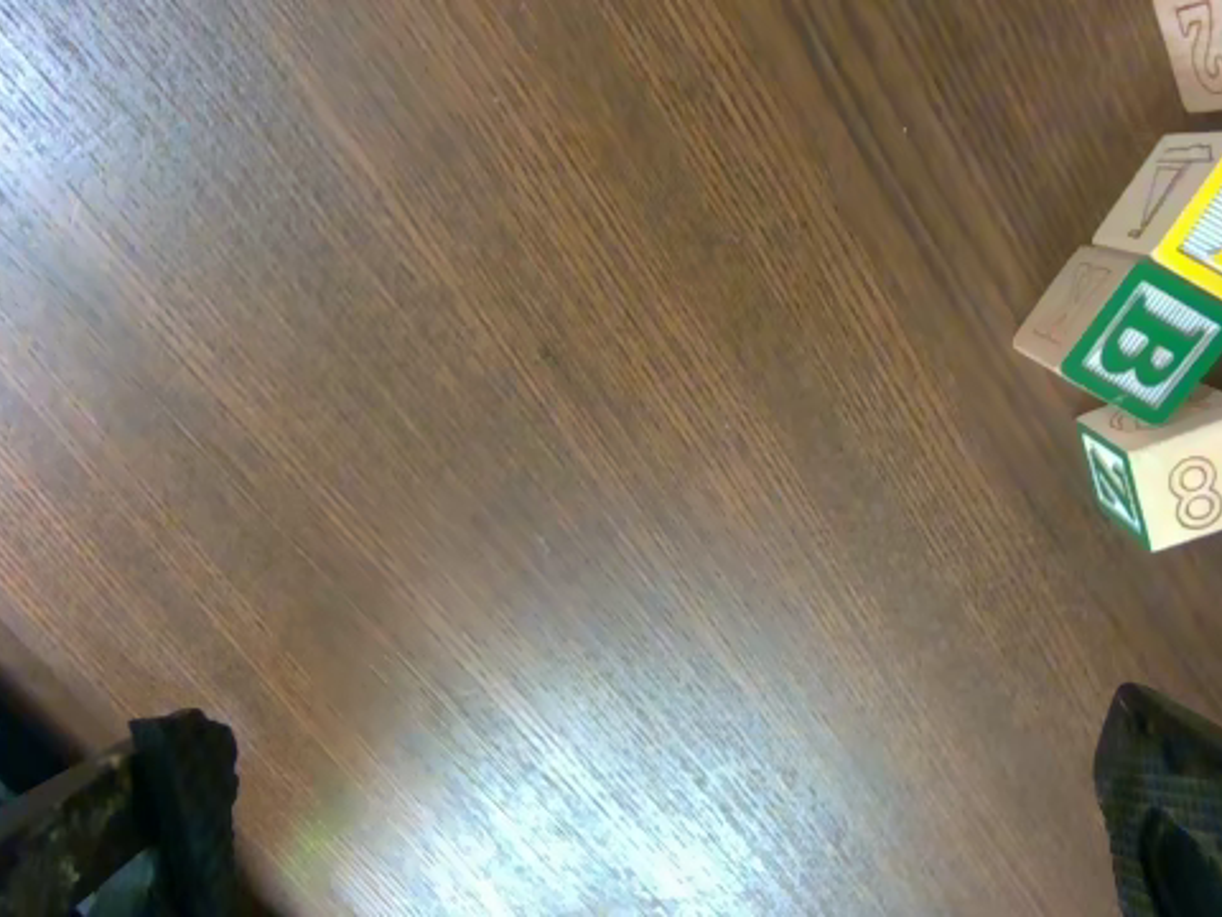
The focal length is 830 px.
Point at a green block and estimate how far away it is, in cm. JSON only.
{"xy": [1157, 340], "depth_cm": 18.8}
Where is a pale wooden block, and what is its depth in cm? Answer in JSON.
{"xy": [1179, 472], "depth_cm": 19.8}
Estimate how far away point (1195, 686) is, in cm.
25.2
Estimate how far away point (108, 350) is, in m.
0.237
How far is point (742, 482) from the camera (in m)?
0.238
